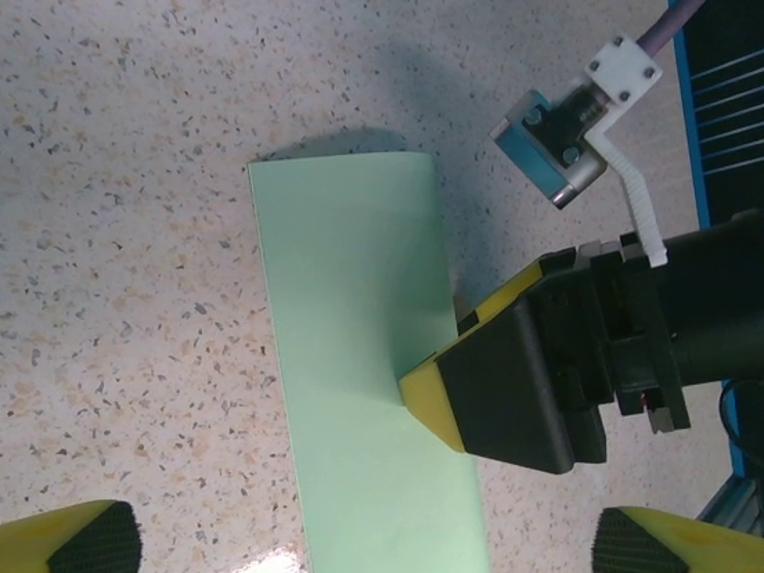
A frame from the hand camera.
(1) Measure how far the pale mint-green paper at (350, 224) is from the gripper's fingertips. Measure in millimetres. Answer in a sentence.
Solution: The Euclidean distance from the gripper fingertips to the pale mint-green paper is 167 mm.
